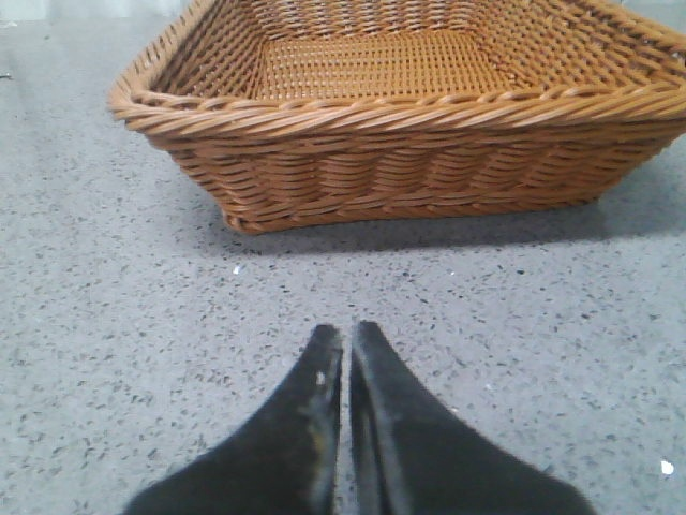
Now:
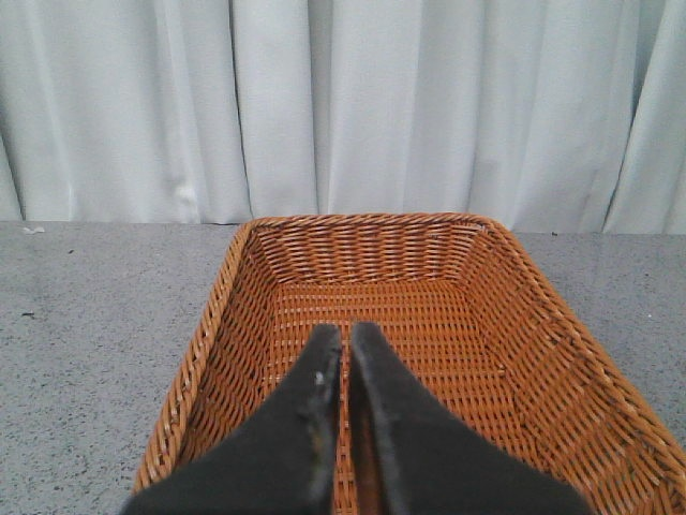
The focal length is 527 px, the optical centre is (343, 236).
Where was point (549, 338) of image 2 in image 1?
[567, 23]
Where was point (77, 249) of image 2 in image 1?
[53, 36]
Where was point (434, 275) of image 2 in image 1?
[439, 26]
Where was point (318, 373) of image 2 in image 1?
on the gripper
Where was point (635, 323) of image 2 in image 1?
hidden
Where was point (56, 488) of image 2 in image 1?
[43, 180]
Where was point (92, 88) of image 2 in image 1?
out of view
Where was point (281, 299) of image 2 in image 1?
[273, 51]
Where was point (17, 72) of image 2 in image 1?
out of view
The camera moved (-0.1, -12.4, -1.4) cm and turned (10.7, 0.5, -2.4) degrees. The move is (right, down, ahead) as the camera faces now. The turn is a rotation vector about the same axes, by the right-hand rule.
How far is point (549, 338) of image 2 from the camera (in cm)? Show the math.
Same point in image 1: (567, 23)
Lens distortion: small
Without the rotation = (567, 23) rotated by (-10.7, -0.5, 2.4) degrees = (556, 140)
Shift in y = 140 − 338 = -198 px
Pixels from centre = 140 − 236 = -96 px
Depth = (focal length × move down − pixels from centre × move ahead) ÷ shift = (527 × (-12.4) − (-96) × (-1.4)) ÷ (-198) = (-6534.8 − 134.4) ÷ (-198) = -6669.2 ÷ (-198) = 33.7 cm
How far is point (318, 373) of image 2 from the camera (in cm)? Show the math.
Same point in image 1: it moves with the camera, so can't triangulate
Depth by eye ≈ 8.6 cm
